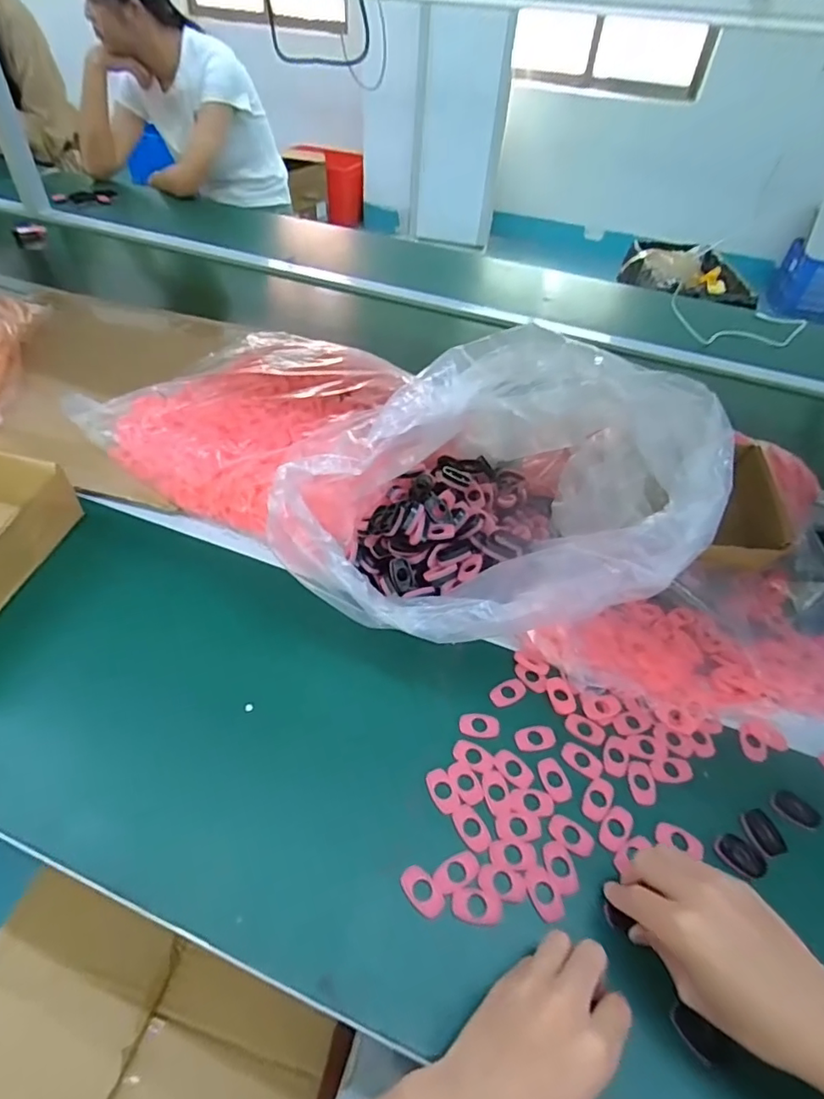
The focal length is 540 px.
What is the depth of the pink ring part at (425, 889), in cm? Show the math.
Edge pixels: (407, 868), (437, 916)
Physical size ≈ 3.9 cm
Size in pixels = sqrt((437 - 407)^2 + (916 - 868)^2) = 57 px
Distance from the camera = focal length * physical size / size in pixels = 540 * 3.9 / 57 = 36.9 cm
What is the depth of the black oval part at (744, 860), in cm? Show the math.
Edge pixels: (718, 837), (763, 876)
Physical size ≈ 4.3 cm
Size in pixels = sqrt((763 - 718)^2 + (876 - 837)^2) = 60 px
Distance from the camera = focal length * physical size / size in pixels = 540 * 4.3 / 60 = 38.7 cm
